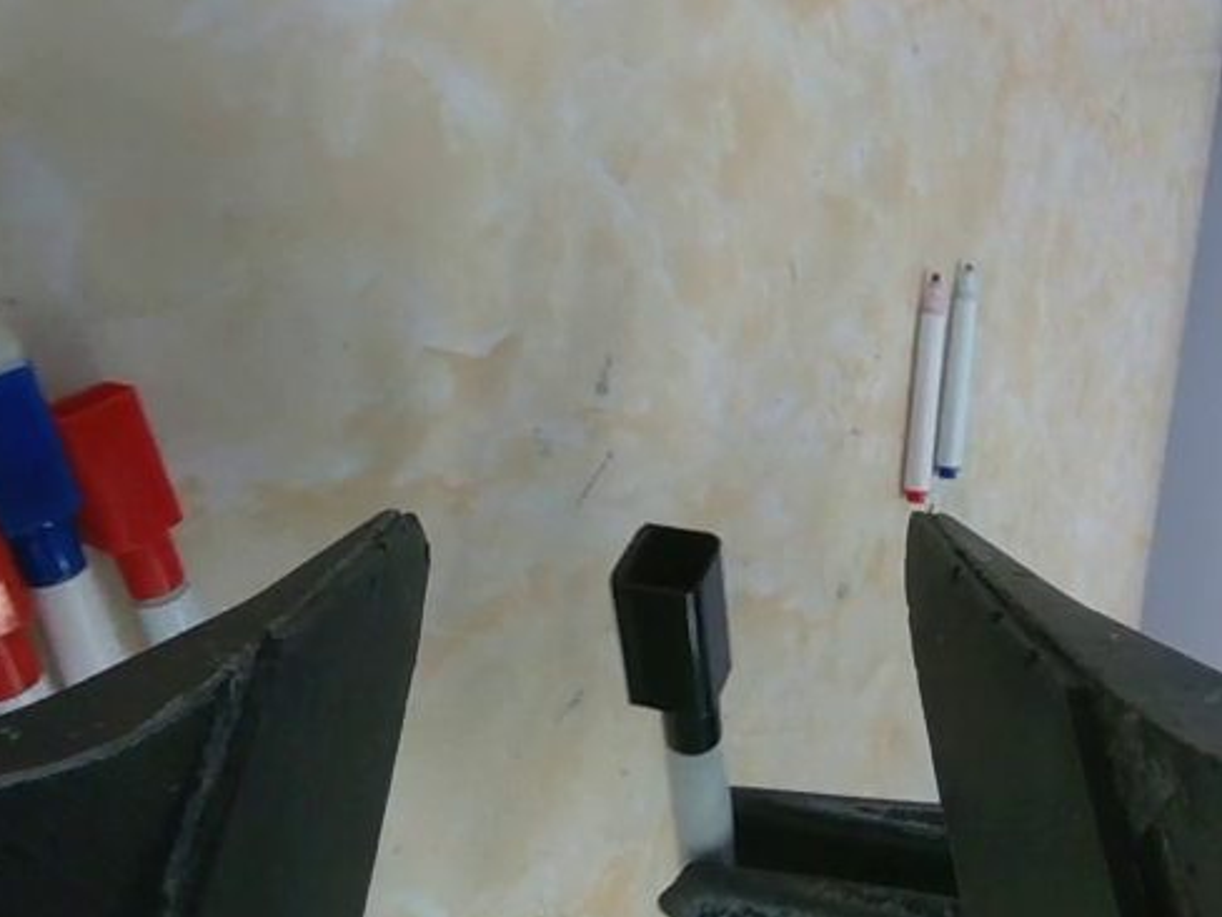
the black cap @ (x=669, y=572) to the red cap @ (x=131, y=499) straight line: 0.09 m
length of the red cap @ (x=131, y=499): 0.04 m
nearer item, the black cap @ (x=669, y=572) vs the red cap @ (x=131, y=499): The black cap
